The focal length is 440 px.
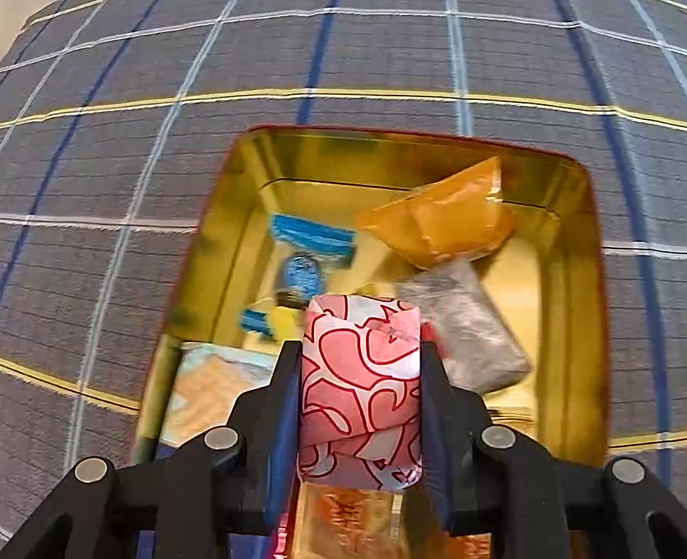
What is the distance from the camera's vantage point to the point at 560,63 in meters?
0.276

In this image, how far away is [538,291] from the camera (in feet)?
0.686

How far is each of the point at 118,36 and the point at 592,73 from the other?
44.5 centimetres

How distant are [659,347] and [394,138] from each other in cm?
17.7

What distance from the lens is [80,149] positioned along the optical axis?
291 millimetres

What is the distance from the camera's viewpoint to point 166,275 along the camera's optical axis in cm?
23.6

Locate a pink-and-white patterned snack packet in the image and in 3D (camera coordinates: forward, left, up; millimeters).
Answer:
(361,401), at (99, -4, -28)

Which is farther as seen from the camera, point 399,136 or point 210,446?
point 399,136

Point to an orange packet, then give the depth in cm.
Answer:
(436, 226), 19.1 cm

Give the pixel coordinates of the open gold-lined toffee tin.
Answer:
(593, 258)

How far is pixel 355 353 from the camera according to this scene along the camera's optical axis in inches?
4.07

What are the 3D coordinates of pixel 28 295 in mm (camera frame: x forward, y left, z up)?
(241, 213, -16)

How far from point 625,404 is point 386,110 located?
0.225 metres

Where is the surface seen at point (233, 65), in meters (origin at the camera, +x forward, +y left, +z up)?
(0.307, 0.088, 0.166)

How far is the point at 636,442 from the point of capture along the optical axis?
0.170 m

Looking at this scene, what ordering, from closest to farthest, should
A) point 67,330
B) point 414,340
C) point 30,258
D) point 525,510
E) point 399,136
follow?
1. point 525,510
2. point 414,340
3. point 399,136
4. point 67,330
5. point 30,258

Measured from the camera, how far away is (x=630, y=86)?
0.261 m

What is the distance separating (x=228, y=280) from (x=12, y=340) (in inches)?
6.51

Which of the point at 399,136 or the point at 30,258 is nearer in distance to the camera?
the point at 399,136

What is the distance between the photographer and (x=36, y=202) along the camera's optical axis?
0.276 m
